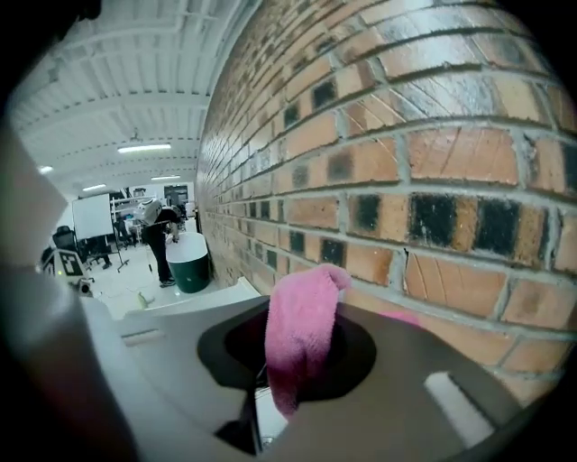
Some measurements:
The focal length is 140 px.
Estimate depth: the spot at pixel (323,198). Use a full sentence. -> As far as I can tell, the spot at pixel (323,198) is 7.6 in from the camera.
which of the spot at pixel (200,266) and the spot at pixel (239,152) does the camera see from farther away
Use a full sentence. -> Of the pair the spot at pixel (200,266) and the spot at pixel (239,152), the one farther out is the spot at pixel (200,266).
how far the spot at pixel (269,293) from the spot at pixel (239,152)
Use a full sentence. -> The direct distance between the spot at pixel (269,293) and the spot at pixel (239,152) works out to 18.9 in.
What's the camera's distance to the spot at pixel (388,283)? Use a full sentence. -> The distance between the lens and the spot at pixel (388,283) is 5.2 in.
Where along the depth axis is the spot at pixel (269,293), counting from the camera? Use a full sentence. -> The spot at pixel (269,293) sits 15.3 in from the camera.
